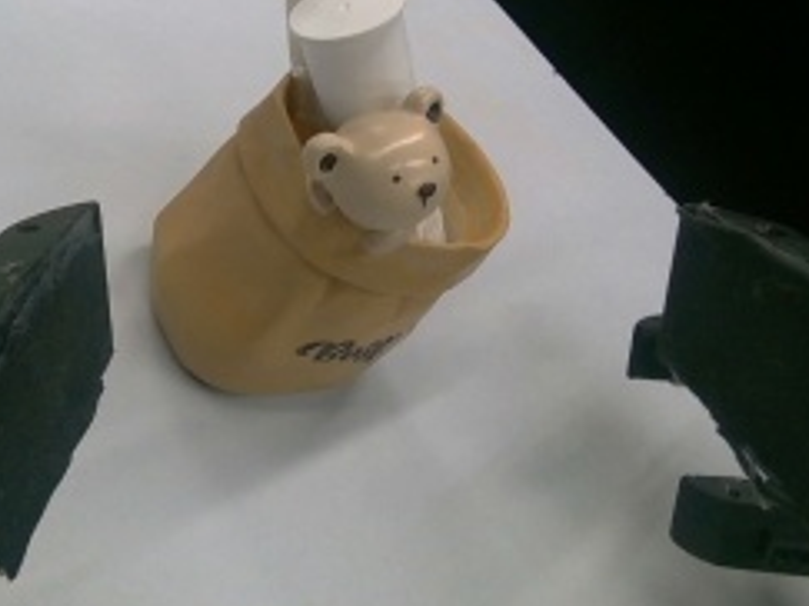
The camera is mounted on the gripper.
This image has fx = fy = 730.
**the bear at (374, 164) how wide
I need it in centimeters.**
3.1 cm.

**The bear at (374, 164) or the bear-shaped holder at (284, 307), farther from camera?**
The bear-shaped holder.

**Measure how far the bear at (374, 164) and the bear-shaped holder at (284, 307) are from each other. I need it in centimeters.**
5.2 cm.

